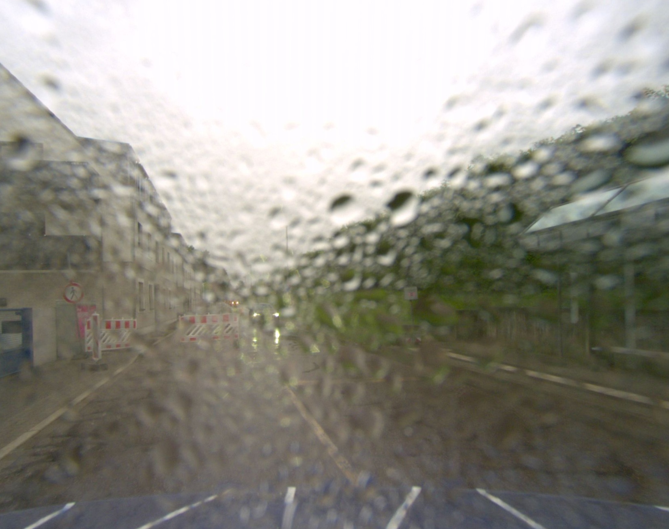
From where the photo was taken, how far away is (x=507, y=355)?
32.4 feet

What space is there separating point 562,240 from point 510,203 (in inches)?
214

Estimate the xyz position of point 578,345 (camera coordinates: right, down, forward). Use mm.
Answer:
(5107, 1751, 8350)

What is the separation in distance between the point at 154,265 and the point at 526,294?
18309 millimetres

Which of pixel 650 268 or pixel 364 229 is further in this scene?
pixel 364 229

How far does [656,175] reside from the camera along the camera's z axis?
8.50m

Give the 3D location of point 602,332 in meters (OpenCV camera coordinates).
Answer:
(5.25, 1.40, 7.89)

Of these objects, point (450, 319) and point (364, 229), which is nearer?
point (450, 319)

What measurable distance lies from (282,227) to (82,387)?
26.8m

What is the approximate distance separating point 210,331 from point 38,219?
30.4 ft

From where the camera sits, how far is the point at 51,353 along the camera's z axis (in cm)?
914

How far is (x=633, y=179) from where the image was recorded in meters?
8.79

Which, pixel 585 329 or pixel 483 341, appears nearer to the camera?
pixel 585 329

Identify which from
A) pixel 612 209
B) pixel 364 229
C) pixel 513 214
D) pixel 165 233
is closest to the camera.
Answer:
pixel 612 209

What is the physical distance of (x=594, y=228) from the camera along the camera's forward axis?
6.12 metres

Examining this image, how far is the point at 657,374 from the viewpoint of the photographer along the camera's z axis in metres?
6.85

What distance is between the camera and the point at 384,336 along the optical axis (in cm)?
1308

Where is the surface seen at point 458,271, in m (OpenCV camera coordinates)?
(4.52, 0.33, 14.46)

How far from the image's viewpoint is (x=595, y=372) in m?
7.08

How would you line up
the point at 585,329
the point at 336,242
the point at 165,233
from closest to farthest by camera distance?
the point at 585,329, the point at 165,233, the point at 336,242

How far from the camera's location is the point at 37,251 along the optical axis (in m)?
12.8

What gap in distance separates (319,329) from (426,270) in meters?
6.18

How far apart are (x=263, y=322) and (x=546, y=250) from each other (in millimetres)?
18997
